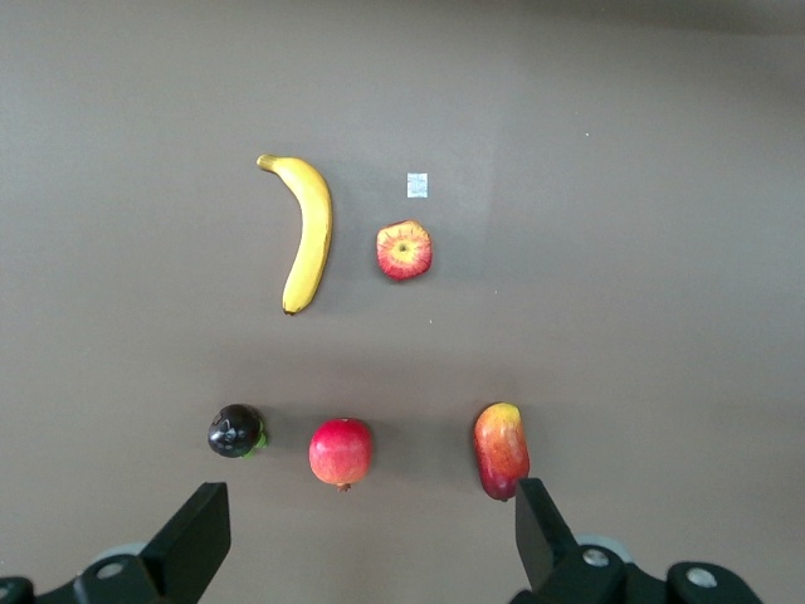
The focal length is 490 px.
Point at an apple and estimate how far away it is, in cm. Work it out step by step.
Pixel: (405, 248)
Opposite edges: (376, 259), (431, 243)
Size in the image = sqrt((431 - 376)**2 + (259 - 243)**2) = 57 px
Actual size ~ 6.6 cm
Distance from the camera = focal length * actual size / size in the image = 490 * 6.6 / 57 = 56.7 cm
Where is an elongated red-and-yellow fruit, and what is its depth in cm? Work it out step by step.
Pixel: (501, 451)
Opposite edges: (492, 404), (510, 499)
Size in the image = sqrt((510 - 492)**2 + (499 - 404)**2) = 97 px
Actual size ~ 11.8 cm
Distance from the camera = focal length * actual size / size in the image = 490 * 11.8 / 97 = 59.6 cm
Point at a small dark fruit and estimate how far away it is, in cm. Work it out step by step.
Pixel: (234, 429)
Opposite edges: (208, 430), (266, 430)
Size in the image = 266 - 208 = 58 px
Actual size ~ 6.7 cm
Distance from the camera = focal length * actual size / size in the image = 490 * 6.7 / 58 = 56.6 cm
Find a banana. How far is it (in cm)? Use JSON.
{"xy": [306, 233], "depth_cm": 56.4}
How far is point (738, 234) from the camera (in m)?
0.606
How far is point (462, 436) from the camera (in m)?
0.631
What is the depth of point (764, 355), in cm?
62.4
